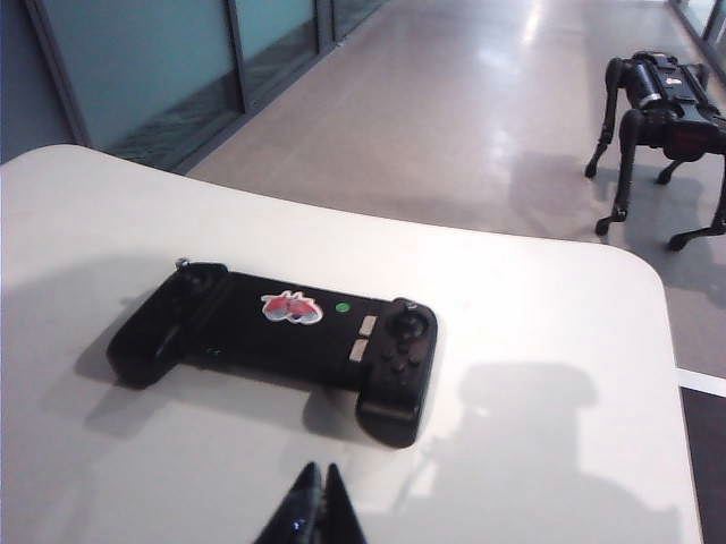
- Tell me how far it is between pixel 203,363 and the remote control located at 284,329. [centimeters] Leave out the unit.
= 7
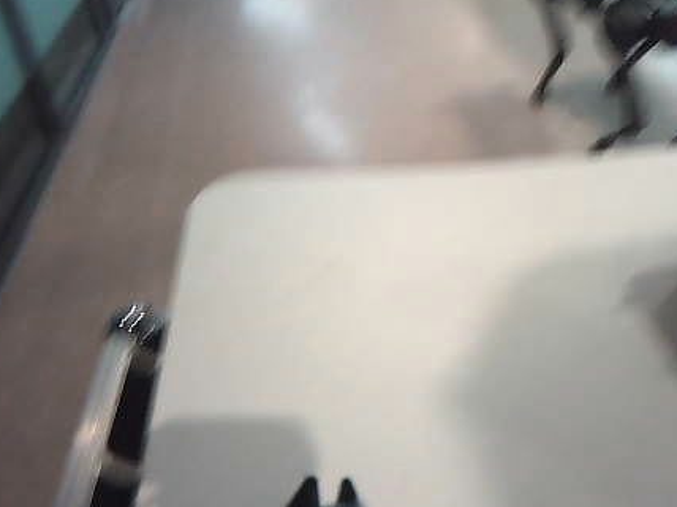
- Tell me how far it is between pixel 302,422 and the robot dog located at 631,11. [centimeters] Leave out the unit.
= 158
